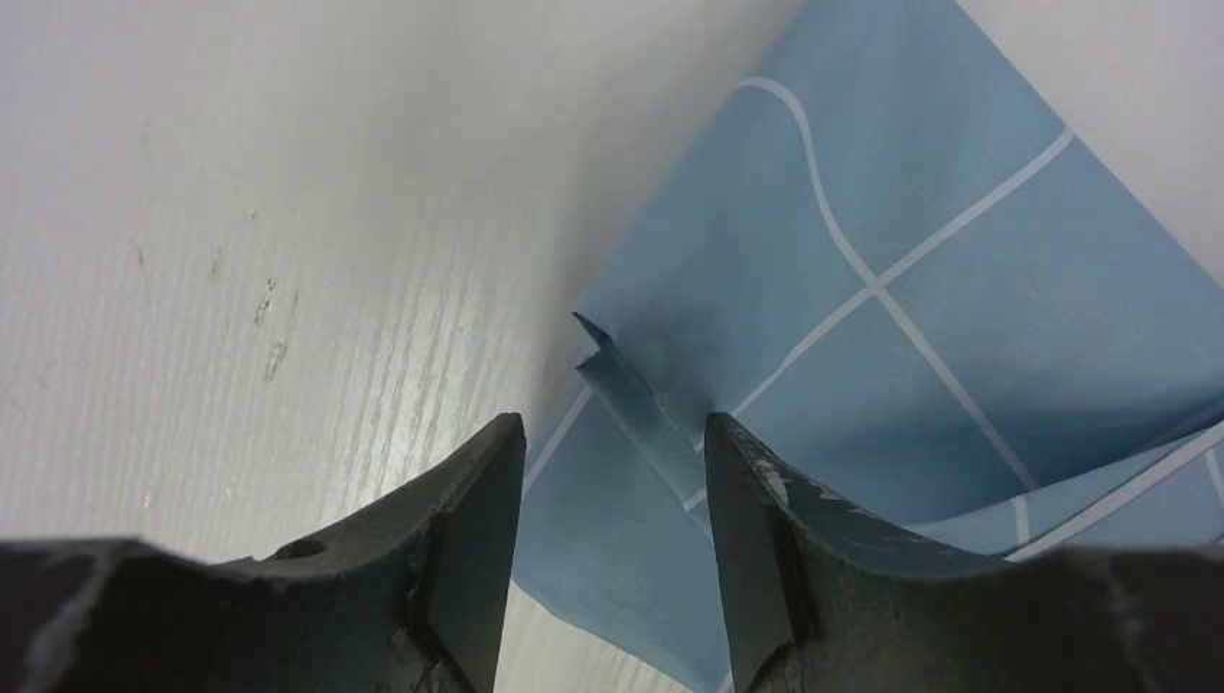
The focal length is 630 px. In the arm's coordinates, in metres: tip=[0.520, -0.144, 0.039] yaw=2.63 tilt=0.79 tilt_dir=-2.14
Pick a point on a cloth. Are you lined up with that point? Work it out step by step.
Cloth: at (894, 282)
Where the gripper would land if it went straight down: (610, 412)
Gap right in the picture ≈ 0.073 m
Gap up in the picture ≈ 0.034 m
Picture right, in the arm's axes = (cos(yaw), sin(yaw)) = (cos(2.63), sin(2.63)) = (-0.872, 0.490)
Picture up, in the arm's axes = (-sin(yaw), cos(yaw)) = (-0.490, -0.872)
Move = gap right · picture right + gap up · picture up = 0.073 · (-0.872, 0.490) + 0.034 · (-0.490, -0.872) = (-0.080, 0.006) m
Goal = tip + move = (0.520, -0.144) + (-0.080, 0.006) = (0.440, -0.138) m
Distance to move = √((-0.080)² + 0.006²) = 0.080 m
Lined up (within 0.02 m)? 0.080 ≥ 0.02, so no
